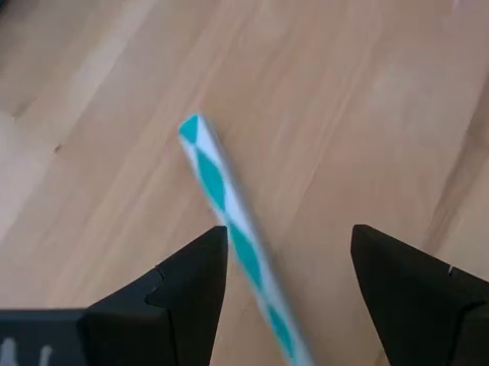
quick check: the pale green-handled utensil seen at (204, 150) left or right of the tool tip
left
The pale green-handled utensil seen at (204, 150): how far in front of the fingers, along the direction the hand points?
5.0 centimetres
